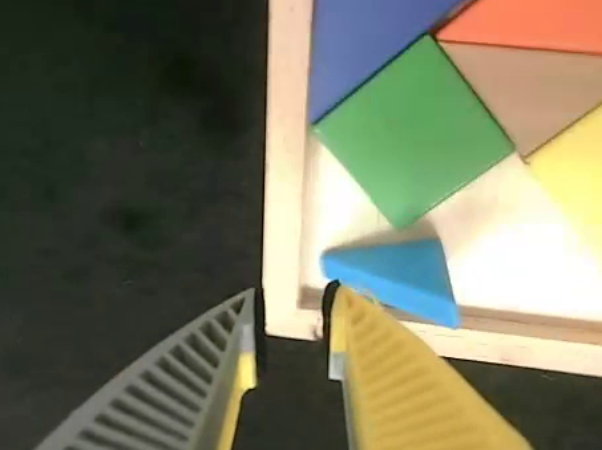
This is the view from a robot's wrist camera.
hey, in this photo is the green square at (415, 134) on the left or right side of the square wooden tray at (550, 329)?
left

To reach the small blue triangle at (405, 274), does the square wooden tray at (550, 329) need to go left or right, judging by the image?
left

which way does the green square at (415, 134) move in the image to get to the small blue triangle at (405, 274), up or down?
down

